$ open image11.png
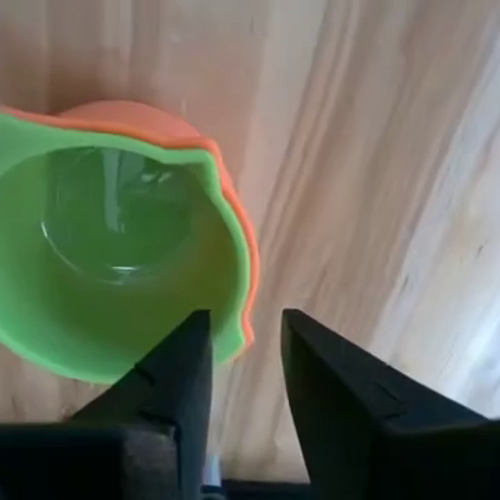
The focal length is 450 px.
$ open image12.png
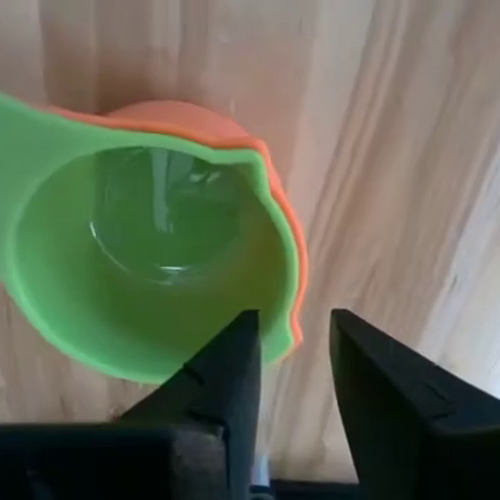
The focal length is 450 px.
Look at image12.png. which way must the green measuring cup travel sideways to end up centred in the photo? right
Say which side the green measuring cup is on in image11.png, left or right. left
